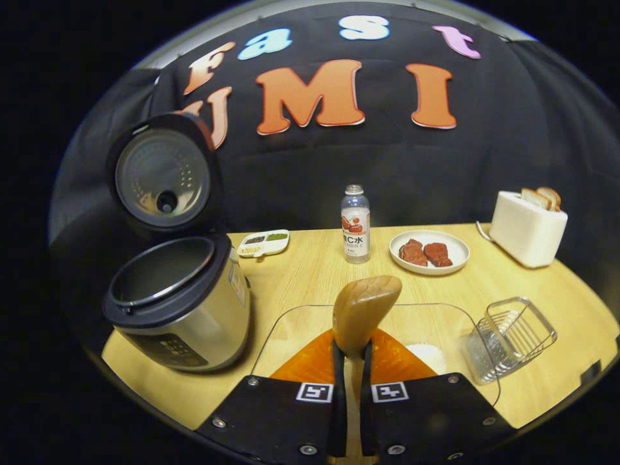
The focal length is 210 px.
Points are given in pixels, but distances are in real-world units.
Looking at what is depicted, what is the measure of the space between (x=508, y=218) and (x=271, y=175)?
74.4 centimetres

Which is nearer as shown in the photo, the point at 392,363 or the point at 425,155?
the point at 392,363

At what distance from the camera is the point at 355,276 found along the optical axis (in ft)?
1.366

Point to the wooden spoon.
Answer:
(363,310)

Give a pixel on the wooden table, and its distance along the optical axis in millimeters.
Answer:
[304, 271], 476 millimeters

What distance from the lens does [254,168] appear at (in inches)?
27.08

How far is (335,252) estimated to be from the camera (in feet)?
1.781

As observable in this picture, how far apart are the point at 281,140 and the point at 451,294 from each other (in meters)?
0.681

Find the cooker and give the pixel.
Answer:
(181, 310)

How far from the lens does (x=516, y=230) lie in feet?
0.993

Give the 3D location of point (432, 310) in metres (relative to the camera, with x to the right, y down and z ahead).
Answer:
(0.195, 0.149, 0.273)

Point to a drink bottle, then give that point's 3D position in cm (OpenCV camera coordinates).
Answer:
(356, 223), at (9.6, -2.2, 42.3)

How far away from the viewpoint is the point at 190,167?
0.881ft

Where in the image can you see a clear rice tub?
(453, 322)

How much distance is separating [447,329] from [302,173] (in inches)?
24.79

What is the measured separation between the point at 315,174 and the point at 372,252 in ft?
1.129

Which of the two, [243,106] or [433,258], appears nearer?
[433,258]

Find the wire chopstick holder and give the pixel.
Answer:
[511,336]

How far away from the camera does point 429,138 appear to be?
1.681ft

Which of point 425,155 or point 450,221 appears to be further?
point 450,221

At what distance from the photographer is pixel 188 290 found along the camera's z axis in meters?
0.193

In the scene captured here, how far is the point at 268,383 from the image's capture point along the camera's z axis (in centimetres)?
6.4

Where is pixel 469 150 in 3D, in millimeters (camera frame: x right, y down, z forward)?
(515, -324, 486)
